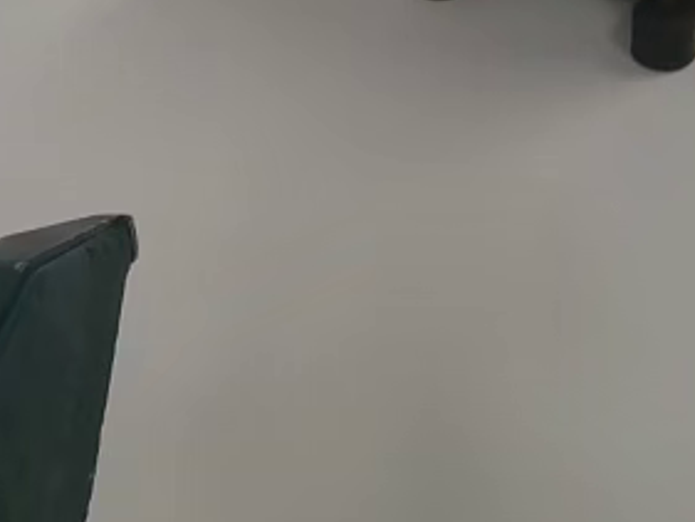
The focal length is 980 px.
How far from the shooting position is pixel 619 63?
1.038 ft

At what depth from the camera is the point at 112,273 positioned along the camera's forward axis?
0.321 ft

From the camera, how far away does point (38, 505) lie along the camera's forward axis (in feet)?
0.250

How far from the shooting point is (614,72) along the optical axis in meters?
0.314

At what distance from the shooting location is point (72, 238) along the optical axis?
88 mm
